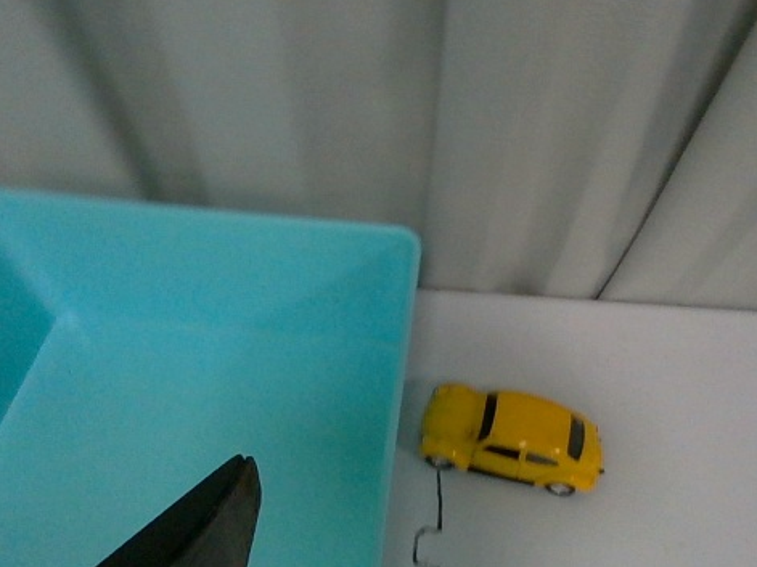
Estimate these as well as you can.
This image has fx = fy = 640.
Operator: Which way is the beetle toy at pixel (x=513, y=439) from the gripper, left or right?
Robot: Right, that's it.
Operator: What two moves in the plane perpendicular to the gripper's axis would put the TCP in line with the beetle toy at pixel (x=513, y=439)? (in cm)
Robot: Shift 2.6 cm to the right and 15.6 cm down.
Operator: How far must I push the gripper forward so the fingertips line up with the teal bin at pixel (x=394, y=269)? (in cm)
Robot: About 24.5 cm.
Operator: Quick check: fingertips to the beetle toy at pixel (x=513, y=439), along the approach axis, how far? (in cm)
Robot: Close to 19.0 cm.
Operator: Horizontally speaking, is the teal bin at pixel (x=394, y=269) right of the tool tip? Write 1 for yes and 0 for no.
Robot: 0
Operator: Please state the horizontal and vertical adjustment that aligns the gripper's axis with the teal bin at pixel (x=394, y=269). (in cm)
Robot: In the tool frame, pointing the fingers straight at the teal bin at pixel (x=394, y=269) calls for a shift of 3.9 cm to the left and 8.1 cm down.
